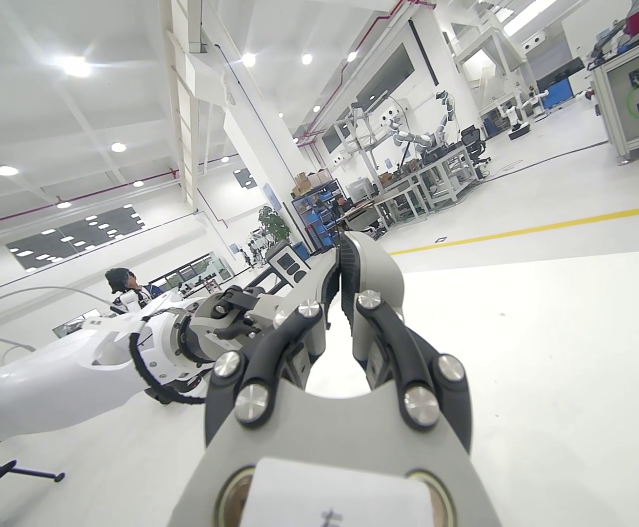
Looking at this photo, would you say pixel (492, 88) is nearer to the camera than pixel (390, 179)?
[a] Yes [b] No
b
How far is pixel (125, 124) away from pixel (567, 145)?
[a] 821 cm [b] 1646 cm [c] 204 cm [d] 409 cm
a
Given pixel (567, 145) and pixel (533, 112), return the one closer to the camera.
[a] pixel (533, 112) [b] pixel (567, 145)
b
Report the depth value at pixel (478, 432).
[a] 25 cm [b] 17 cm
a
Distance from camera to pixel (542, 466): does it exceed 10 cm?
[a] No [b] Yes
b
